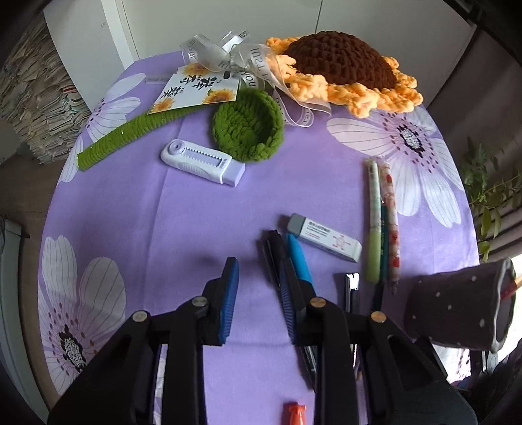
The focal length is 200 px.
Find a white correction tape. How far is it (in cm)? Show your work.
Location: (202, 161)
Edge pixels: (197, 176), (207, 147)
Size in pixels = √((207 - 197)² + (176 - 147)²) = 31 px
True size ≈ 2.5 cm
Depth = focal length × true size / size in pixels = 200 × 2.5 / 31 = 16.1 cm
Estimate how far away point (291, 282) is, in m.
0.094
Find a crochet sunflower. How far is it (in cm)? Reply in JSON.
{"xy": [343, 68], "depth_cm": 14.4}
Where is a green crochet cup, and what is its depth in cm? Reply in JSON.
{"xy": [248, 129], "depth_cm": 16.7}
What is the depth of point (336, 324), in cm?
6.3
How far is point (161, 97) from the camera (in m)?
0.165
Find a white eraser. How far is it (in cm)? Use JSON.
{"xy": [324, 236], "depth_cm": 14.2}
